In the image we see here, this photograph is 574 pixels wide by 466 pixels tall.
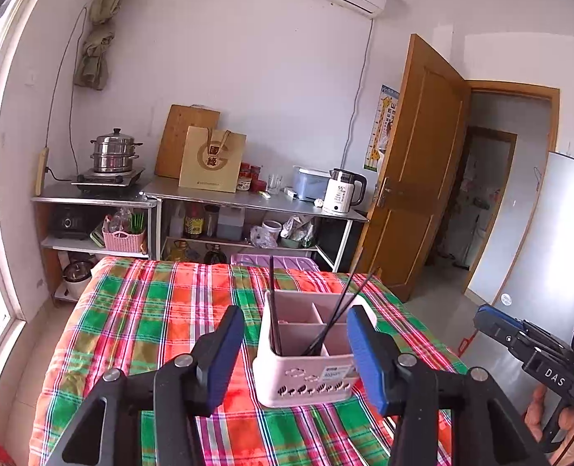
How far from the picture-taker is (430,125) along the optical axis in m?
1.36

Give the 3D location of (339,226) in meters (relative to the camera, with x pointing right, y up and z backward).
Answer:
(0.320, 0.037, -1.527)

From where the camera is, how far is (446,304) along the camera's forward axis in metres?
2.17

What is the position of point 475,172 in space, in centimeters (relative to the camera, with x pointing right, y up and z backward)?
(273.7, 93.3, -291.6)

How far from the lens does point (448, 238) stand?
319.8 cm

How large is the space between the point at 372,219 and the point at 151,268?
125.0cm

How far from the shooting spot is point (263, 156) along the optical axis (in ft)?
5.20

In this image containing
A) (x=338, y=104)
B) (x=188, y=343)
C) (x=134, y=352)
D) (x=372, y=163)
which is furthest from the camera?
(x=372, y=163)

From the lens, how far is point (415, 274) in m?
1.94

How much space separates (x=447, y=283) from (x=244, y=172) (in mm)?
2706

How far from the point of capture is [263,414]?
0.28 meters

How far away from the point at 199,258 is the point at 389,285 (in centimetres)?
140.5

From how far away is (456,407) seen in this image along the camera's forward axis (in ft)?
0.19

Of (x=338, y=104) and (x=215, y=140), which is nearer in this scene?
(x=215, y=140)

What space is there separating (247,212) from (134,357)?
1.37 m

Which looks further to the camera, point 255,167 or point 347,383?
point 255,167

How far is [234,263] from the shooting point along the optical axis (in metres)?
1.46

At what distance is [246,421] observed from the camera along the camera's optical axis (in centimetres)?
26.5

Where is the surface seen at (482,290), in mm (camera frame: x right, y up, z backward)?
(2252, -644, -2256)

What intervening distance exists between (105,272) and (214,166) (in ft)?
2.98

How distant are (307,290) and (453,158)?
1711 millimetres

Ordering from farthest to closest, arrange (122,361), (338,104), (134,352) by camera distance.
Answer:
(338,104) > (134,352) > (122,361)
